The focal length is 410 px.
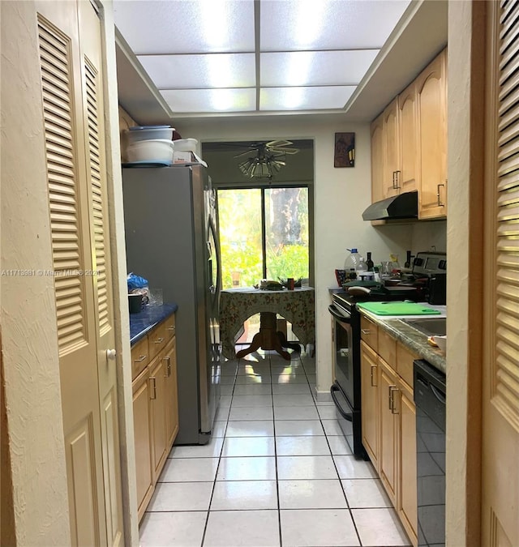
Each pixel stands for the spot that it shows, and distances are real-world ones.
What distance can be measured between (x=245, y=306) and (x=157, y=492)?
2.37 meters

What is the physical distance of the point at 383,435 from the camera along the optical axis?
6.61 ft

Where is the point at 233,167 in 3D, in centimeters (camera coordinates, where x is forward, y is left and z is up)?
(548, 34, 141)

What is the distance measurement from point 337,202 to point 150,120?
1.61m

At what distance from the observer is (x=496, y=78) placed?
71 cm

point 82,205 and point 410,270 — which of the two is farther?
point 410,270

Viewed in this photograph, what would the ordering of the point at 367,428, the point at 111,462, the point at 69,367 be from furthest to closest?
1. the point at 367,428
2. the point at 111,462
3. the point at 69,367

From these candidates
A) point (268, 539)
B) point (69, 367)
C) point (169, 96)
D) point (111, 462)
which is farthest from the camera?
point (169, 96)

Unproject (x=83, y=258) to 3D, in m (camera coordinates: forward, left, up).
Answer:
(1.14, 0.48, 0.04)

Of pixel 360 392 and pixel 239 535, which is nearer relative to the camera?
pixel 239 535

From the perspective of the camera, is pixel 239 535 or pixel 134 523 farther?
pixel 239 535

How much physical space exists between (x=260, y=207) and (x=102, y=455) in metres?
4.57

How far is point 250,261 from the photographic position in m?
5.60

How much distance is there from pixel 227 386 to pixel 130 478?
2.35m

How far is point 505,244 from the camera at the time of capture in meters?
0.69

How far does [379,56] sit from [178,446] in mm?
2625

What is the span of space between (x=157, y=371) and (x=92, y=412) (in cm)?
100

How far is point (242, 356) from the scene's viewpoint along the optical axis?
471cm

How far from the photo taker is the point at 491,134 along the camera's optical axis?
0.73 metres

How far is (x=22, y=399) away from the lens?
0.68 meters

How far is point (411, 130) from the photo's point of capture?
8.30 feet

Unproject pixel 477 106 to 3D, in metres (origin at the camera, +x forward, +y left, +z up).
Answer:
(0.75, -0.40, 0.30)

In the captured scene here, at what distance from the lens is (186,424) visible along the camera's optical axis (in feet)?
8.80
